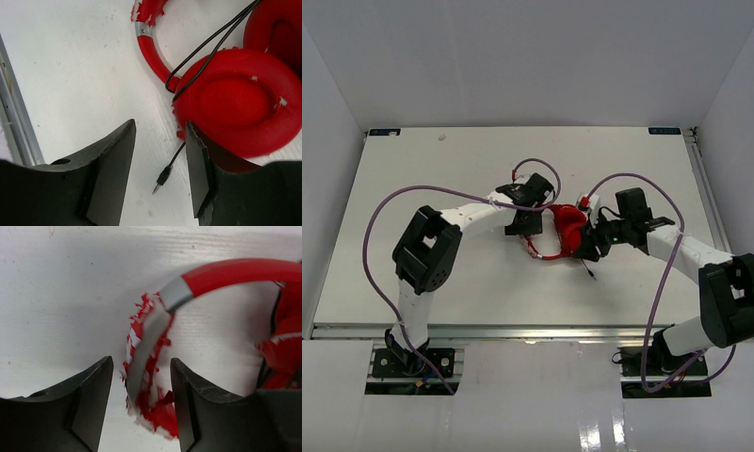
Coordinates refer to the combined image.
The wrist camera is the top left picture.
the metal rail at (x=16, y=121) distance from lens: 27.2 cm.
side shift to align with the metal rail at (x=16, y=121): 19.8 cm left.
